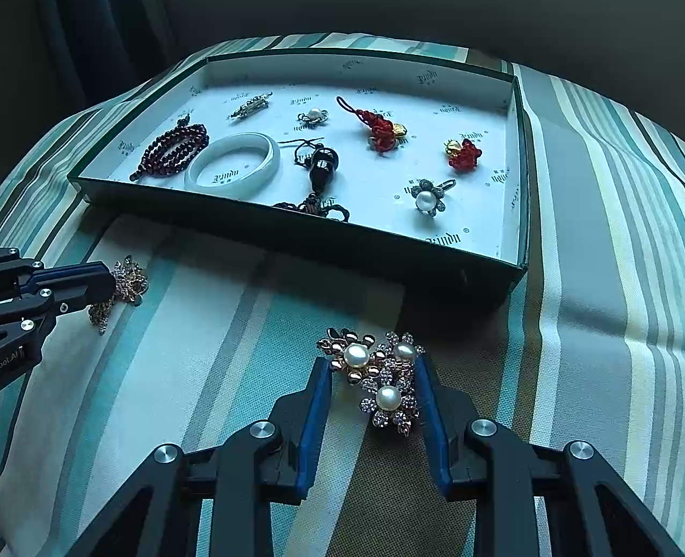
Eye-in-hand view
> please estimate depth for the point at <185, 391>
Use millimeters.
Roughly 133 mm.
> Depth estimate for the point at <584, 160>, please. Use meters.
Roughly 0.202 m.
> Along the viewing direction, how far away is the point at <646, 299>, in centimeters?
Roughly 13.1 cm.
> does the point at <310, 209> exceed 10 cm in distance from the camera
Yes.
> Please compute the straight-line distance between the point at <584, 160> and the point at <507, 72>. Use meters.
Roughly 0.219 m.
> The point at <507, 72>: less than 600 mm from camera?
Yes.
